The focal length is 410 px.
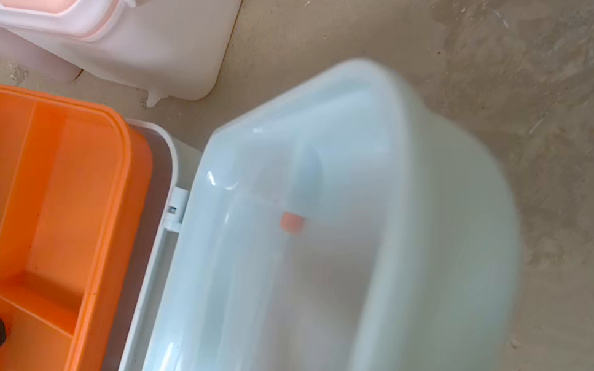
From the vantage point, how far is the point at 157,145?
0.20 metres

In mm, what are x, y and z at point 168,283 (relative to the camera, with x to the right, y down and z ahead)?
(-61, 43, 184)

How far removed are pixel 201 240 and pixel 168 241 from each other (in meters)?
0.02

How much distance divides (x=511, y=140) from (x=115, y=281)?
0.780 ft

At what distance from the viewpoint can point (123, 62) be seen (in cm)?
27.9

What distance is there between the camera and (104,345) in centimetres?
18.9

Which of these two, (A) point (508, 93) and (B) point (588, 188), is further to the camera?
(A) point (508, 93)

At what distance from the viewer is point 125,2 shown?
0.766 ft

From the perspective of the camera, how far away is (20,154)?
9.21 inches

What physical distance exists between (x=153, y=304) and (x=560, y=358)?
0.709 ft

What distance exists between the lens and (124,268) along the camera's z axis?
0.19 metres

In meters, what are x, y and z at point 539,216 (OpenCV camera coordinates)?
(0.131, 0.017, 0.266)

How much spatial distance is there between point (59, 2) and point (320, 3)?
0.632 ft

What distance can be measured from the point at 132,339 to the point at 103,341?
2.4cm

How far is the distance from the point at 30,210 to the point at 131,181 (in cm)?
11.0

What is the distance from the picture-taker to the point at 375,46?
1.028ft

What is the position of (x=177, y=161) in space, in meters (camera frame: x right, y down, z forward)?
(-0.058, -0.011, 0.192)

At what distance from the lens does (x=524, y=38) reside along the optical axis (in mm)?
285

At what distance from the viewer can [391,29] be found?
312 mm
